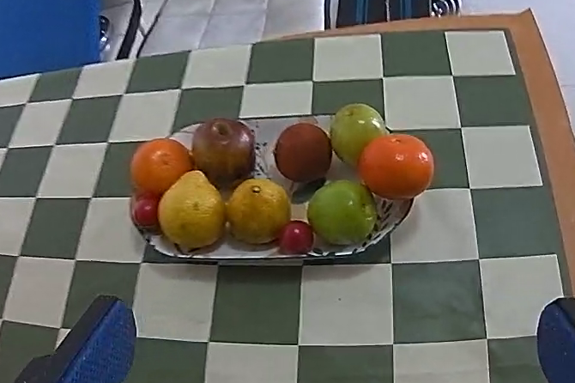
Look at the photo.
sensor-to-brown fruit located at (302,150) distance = 19 inches
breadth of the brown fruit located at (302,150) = 2 inches
